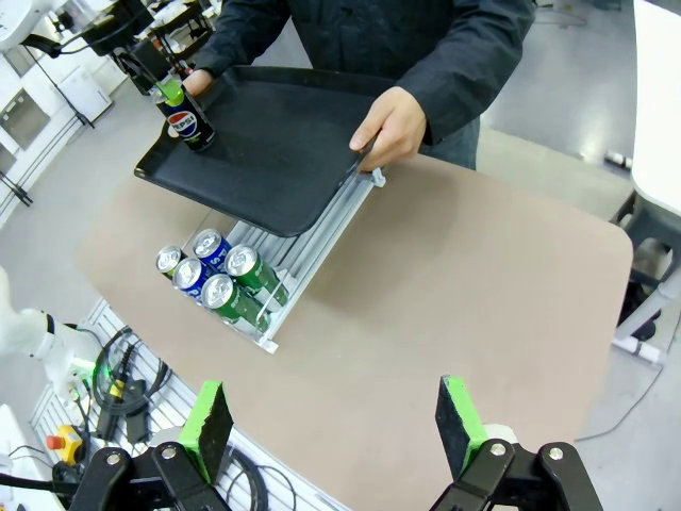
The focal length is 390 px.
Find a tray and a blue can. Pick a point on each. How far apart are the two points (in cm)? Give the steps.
Tray: at (278, 160), depth ≈ 51.2 cm
Blue can: at (211, 247), depth ≈ 55.4 cm
Difference across the image ≈ 16.0 cm
Depth difference = 55.4 - 51.2 = 4.2 cm
Straight-line distance = √(difference across the image² + depth difference²) = √(16.0² + 4.2²) = 16.5 cm
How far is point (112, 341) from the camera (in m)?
0.86
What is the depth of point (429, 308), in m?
0.57
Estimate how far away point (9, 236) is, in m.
2.87
